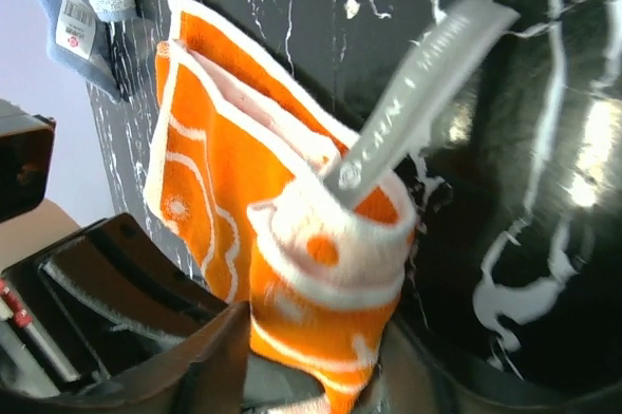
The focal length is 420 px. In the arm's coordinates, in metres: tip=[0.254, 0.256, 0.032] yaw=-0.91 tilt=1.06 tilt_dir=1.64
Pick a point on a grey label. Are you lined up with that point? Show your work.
Grey label: pixel (420, 95)
Where the gripper would land, going straight down: (364, 295)
Offset right in the image ≈ 0.037 m
Offset up in the image ≈ 0.072 m
Image right, in the arm's axes = (cos(yaw), sin(yaw)) = (cos(-0.91), sin(-0.91)) = (0.614, -0.790)
Image up, in the arm's axes = (-sin(yaw), cos(yaw)) = (0.790, 0.614)
Move = offset right × image right + offset up × image up = 0.037 × (0.614, -0.790) + 0.072 × (0.790, 0.614) = (0.080, 0.015) m
Target = tip + move = (0.254, 0.256) + (0.080, 0.015) = (0.334, 0.271) m
Distance to move = √(0.080² + 0.015²) = 0.081 m
Lined up (within 0.02 m)? 0.081 ≥ 0.02, so no
